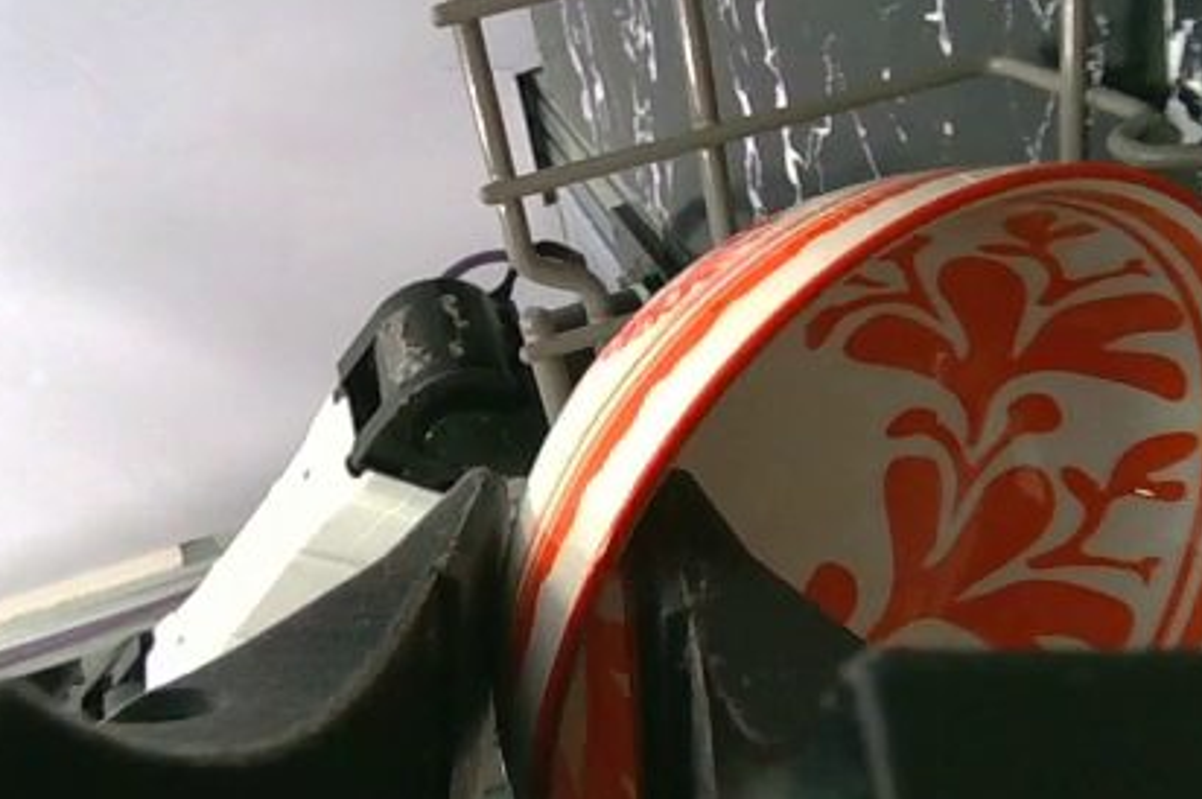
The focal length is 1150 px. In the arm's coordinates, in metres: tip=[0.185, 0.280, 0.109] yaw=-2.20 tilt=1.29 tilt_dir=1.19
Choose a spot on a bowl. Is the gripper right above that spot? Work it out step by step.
Bowl: at (972, 403)
Where the gripper would land: (820, 415)
Gap right in the picture ≈ 0.003 m
Gap up in the picture ≈ -0.001 m
Picture right, in the arm's axes = (cos(yaw), sin(yaw)) = (cos(-2.20), sin(-2.20)) = (-0.589, -0.808)
Picture up, in the arm's axes = (-sin(yaw), cos(yaw)) = (0.808, -0.589)
Move = gap right × picture right + gap up × picture up = 0.003 × (-0.589, -0.808) + (-0.001) × (0.808, -0.589) = (-0.003, -0.002) m
Target = tip + move = (0.185, 0.280) + (-0.003, -0.002) = (0.182, 0.278) m
Length of the move = √((-0.003)² + (-0.002)²) = 0.004 m
Lined up (within 0.02 m)? 0.004 < 0.02, so yes
